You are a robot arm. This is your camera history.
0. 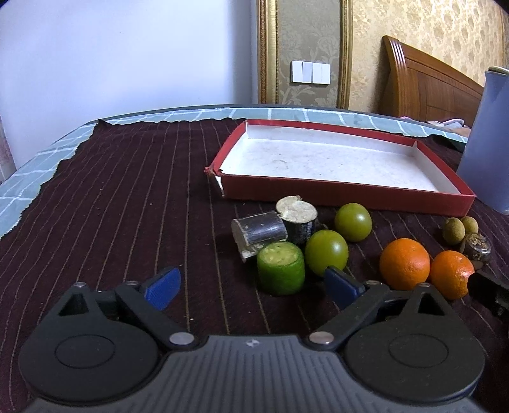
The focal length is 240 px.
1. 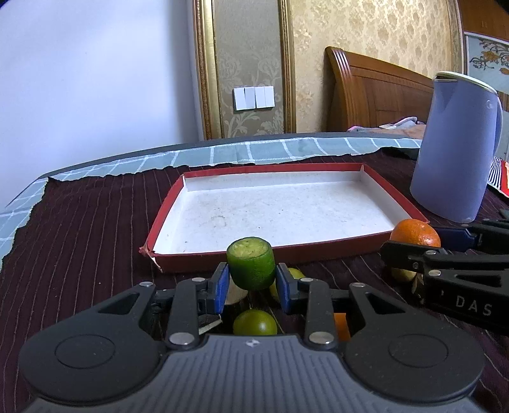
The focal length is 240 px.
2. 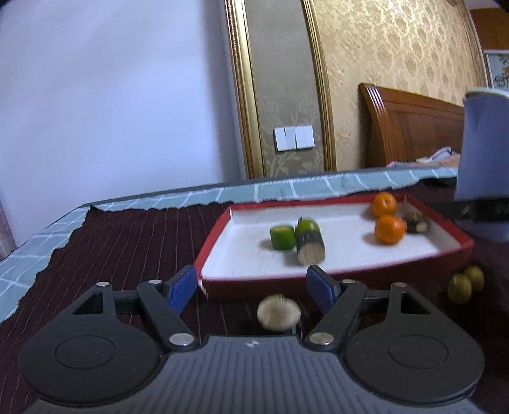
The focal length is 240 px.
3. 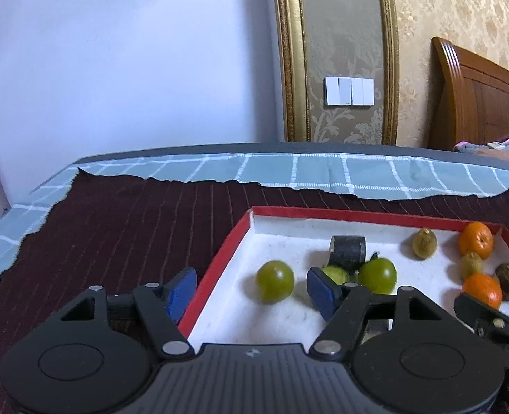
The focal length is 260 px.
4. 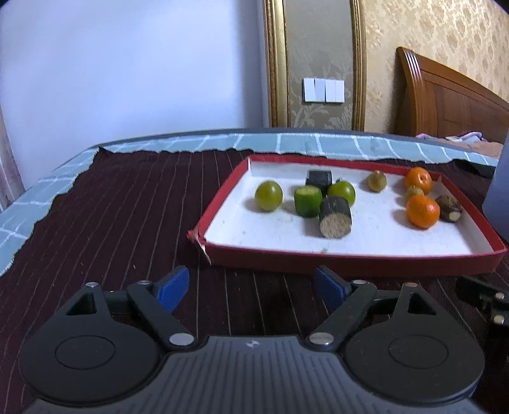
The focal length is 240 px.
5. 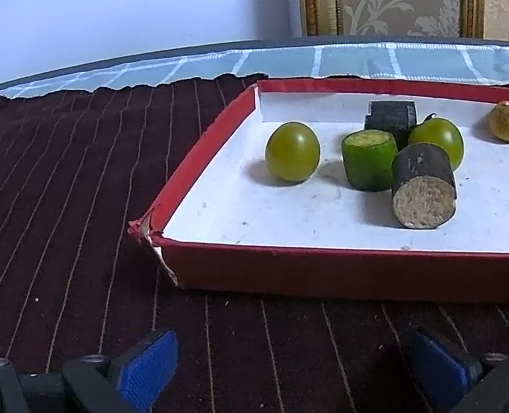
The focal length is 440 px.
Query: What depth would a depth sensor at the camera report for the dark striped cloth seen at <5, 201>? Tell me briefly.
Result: Close to 30.4 cm.
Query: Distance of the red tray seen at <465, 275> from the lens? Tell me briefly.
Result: Roughly 15.4 cm from the viewpoint.
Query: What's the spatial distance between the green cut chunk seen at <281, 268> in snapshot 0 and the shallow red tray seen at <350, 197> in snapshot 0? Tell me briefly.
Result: Around 11.9 cm.
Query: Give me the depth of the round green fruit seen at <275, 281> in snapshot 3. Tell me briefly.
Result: The round green fruit seen at <275, 281> in snapshot 3 sits about 19.3 cm away.
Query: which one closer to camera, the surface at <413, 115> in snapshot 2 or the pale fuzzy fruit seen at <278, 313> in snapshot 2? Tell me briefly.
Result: The nearer one is the pale fuzzy fruit seen at <278, 313> in snapshot 2.
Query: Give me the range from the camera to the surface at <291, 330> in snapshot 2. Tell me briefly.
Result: It's roughly 16.0 cm from the lens.
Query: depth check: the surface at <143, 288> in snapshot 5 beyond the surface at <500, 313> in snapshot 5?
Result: Yes
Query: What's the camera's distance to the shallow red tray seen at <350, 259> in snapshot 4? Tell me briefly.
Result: Roughly 16.8 cm.
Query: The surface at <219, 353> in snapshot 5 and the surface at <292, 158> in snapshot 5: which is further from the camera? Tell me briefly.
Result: The surface at <292, 158> in snapshot 5, I'd say.
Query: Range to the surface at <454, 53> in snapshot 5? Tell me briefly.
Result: It's roughly 47.8 cm from the lens.
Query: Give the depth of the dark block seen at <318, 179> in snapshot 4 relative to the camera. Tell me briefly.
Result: Estimated at 28.1 cm.
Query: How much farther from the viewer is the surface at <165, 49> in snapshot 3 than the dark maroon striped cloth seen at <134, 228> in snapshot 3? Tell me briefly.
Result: by 35.8 cm
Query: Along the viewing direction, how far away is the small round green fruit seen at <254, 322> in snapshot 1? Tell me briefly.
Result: The camera is 15.8 cm from the small round green fruit seen at <254, 322> in snapshot 1.
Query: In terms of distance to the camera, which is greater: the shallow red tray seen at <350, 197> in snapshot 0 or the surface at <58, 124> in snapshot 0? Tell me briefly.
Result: The surface at <58, 124> in snapshot 0 is the more distant one.
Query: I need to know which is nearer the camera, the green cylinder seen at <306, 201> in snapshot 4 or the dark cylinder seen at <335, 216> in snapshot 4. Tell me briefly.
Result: The dark cylinder, I think.
